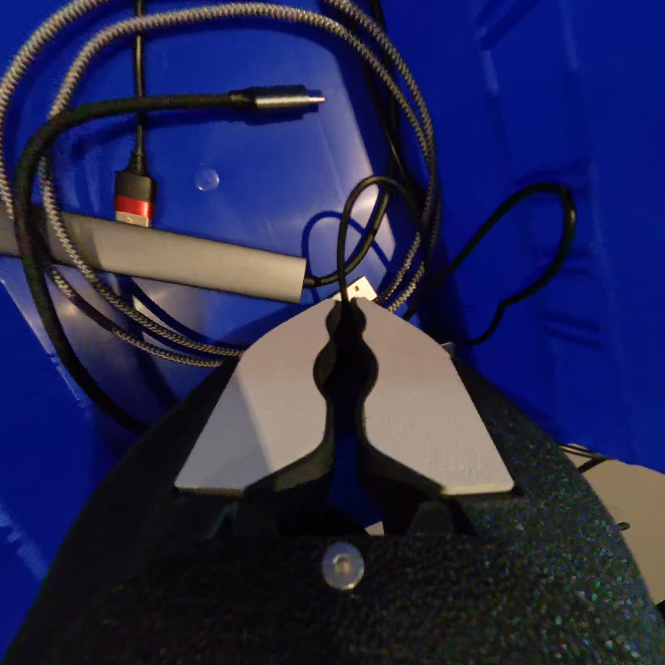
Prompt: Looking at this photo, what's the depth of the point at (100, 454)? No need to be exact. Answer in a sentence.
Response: The depth is 16 centimetres.

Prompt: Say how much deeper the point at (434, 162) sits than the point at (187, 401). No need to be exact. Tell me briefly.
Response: About 6 centimetres further away.

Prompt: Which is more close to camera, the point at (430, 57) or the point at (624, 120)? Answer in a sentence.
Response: The closer one is the point at (624, 120).

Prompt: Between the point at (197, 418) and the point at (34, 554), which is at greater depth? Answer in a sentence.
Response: The point at (34, 554) lies farther out.

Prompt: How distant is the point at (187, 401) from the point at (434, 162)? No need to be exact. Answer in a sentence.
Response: My estimate is 13 centimetres.

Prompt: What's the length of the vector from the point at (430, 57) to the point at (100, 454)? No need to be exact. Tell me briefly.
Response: Looks like 21 centimetres.

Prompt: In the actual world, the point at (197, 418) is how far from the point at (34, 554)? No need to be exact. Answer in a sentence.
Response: I'd say 10 centimetres.

